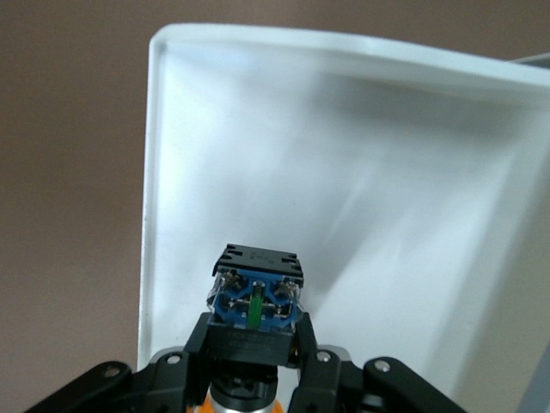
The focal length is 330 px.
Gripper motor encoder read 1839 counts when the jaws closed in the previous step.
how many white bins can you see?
just one
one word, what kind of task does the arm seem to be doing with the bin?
Picking
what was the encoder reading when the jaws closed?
The encoder read 1839 counts.
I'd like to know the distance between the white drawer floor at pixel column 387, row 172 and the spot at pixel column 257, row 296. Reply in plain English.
My estimate is 15.2 cm.
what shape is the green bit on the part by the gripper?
It's a narrow upright rectangle.
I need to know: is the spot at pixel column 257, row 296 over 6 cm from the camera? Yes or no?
yes
